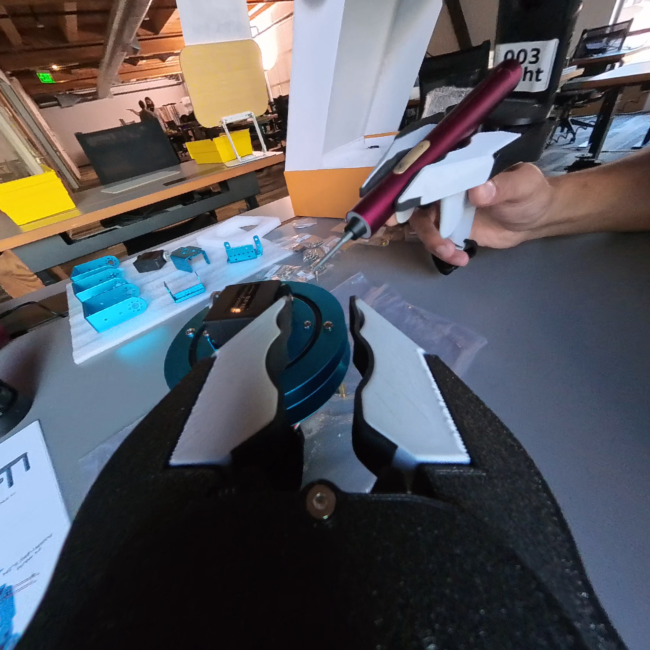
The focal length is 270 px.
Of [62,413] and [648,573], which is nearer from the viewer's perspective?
[648,573]

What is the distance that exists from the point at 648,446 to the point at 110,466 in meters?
0.261

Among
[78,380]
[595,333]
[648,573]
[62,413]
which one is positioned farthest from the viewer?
[78,380]

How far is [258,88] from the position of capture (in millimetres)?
1142

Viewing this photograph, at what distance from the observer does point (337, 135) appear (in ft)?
1.975

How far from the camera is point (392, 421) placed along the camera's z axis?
0.071 m

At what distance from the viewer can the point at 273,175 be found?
430.7 centimetres

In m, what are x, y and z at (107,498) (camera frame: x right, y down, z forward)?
(-0.044, 0.035, 0.055)

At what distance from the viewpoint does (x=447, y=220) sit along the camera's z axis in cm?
19.2

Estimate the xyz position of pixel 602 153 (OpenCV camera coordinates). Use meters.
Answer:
(2.846, -1.755, 2.797)

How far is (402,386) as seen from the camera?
8.2 centimetres

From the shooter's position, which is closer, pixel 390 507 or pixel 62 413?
pixel 390 507

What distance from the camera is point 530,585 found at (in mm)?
42

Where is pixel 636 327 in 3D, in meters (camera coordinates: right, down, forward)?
(0.255, 0.002, 0.223)

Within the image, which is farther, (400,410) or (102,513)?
(400,410)

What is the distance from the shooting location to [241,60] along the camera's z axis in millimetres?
1049

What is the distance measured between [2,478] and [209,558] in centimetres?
30.2

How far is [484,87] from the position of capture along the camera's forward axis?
0.587 feet

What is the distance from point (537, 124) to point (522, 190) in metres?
0.042

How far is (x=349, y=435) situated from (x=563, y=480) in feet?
0.409

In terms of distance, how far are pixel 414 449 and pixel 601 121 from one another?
9.380 ft

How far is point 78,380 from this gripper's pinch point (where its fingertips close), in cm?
30.6

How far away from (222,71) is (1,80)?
23.514ft

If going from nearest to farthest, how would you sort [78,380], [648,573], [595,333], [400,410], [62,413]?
[400,410]
[648,573]
[595,333]
[62,413]
[78,380]

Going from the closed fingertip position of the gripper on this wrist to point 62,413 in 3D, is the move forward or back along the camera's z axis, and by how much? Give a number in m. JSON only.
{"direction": "forward", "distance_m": 0.106}

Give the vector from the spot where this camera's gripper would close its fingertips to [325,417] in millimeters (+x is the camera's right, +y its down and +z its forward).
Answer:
(0, 85, 55)

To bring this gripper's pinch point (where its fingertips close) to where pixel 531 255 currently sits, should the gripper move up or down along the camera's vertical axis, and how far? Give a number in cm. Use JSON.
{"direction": "up", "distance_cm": 6.8}
